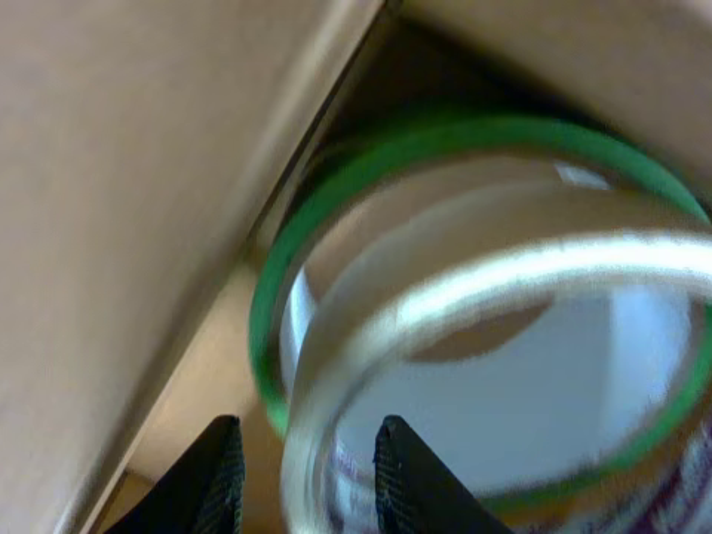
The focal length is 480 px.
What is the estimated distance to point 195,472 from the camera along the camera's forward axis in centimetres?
6.8

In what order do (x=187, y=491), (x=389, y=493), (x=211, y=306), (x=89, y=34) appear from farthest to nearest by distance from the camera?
(x=211, y=306) > (x=89, y=34) > (x=389, y=493) > (x=187, y=491)

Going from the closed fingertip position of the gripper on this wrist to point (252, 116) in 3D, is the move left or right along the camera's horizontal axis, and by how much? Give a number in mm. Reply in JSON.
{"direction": "left", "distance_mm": 19}

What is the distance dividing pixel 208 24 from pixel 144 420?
0.443ft

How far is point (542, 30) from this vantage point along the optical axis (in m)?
0.12

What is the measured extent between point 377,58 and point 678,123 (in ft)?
0.26

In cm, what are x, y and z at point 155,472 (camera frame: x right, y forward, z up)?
(-7.8, 18.0, -8.0)

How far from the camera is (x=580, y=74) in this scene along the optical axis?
12.4 cm

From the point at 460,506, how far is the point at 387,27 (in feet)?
0.35

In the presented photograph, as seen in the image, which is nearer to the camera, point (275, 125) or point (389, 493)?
point (389, 493)

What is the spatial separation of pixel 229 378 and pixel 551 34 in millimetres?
139

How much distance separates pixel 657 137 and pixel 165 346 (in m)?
0.16

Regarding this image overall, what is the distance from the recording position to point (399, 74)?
0.407 feet

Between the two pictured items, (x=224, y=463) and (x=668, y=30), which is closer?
(x=224, y=463)

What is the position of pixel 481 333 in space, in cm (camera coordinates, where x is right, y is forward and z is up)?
(3.9, 15.4, -2.1)

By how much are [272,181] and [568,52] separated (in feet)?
0.27

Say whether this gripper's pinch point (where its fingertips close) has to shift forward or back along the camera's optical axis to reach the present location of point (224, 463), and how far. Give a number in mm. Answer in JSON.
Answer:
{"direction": "back", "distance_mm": 20}

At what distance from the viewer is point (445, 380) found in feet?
0.52

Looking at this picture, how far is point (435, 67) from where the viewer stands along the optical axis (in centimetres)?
12.4

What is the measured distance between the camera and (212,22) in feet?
0.39

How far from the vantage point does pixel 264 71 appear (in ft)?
0.40

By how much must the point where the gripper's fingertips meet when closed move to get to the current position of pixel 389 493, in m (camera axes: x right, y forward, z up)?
(0.015, -0.012, -0.005)

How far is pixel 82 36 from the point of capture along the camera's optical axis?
118 mm

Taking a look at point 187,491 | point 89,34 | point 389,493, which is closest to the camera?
point 187,491

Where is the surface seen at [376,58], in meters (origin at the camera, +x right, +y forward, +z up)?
(0.005, 0.122, 0.053)

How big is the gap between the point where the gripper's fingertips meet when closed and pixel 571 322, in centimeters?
9.3
